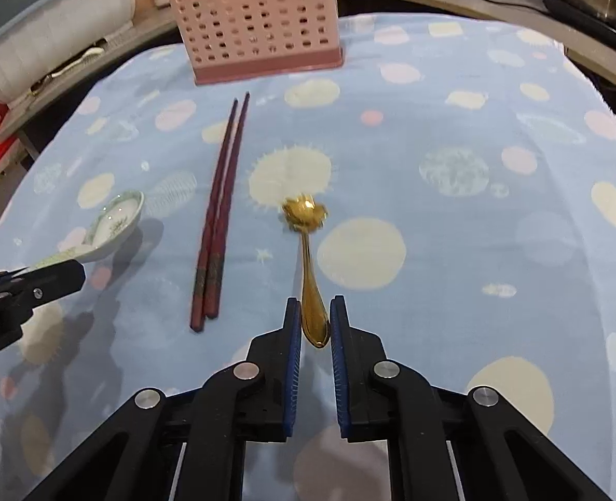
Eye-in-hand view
Prompt: Please verify whether the lens is less than 40 cm from the pink caddy seen at (258, 18). Answer yes or no.
Response: Yes.

Prompt: between point (259, 445) and the gold spoon seen at (309, 255) which is further from camera
Response: The gold spoon seen at (309, 255).

Prompt: Which is at a greater distance from the camera, point (58, 311) or point (548, 315)?
Response: Point (58, 311).

Prompt: Tell me how far into the scene point (579, 235) sits, measured from the camera.
Response: 15 cm.

Prompt: Give me the range from the camera to point (462, 230).
Response: 18 cm.

Prompt: Range to point (110, 101)?
Response: 38 cm.

